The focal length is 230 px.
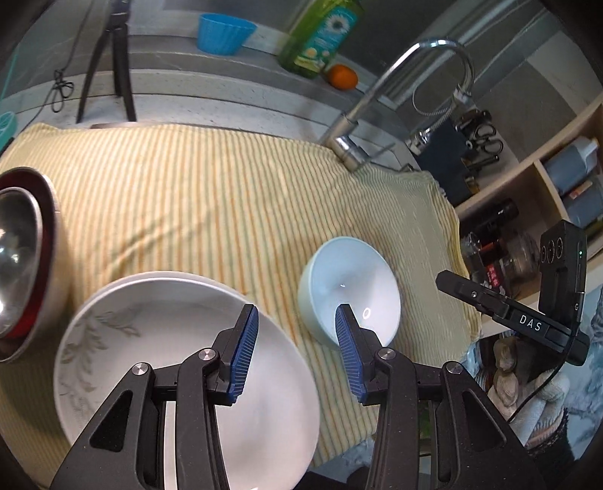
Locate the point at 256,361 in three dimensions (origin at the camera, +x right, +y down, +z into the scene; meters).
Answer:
(-0.032, 0.087, 0.166)

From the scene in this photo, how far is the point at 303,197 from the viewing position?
0.973 feet

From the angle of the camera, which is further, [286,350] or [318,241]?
[318,241]

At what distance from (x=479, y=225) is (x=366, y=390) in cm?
65.8

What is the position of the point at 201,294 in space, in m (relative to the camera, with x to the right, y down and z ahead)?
(-0.063, 0.029, 0.142)

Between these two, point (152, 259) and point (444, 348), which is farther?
point (444, 348)

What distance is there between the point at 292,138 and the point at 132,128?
286mm

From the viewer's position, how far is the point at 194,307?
14.7cm

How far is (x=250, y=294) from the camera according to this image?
0.686 feet

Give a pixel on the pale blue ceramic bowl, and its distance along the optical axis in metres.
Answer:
(351, 290), 0.236 metres

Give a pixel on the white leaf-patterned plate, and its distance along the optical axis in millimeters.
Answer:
(169, 320), 144 millimeters

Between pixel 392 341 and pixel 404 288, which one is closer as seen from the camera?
pixel 392 341

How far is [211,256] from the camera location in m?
0.20

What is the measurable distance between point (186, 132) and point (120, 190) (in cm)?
12.5

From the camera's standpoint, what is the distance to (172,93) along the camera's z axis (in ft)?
1.00

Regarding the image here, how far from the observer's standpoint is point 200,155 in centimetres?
24.7

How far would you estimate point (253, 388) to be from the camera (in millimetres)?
160

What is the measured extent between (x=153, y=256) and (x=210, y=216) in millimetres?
71

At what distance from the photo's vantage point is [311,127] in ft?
1.50
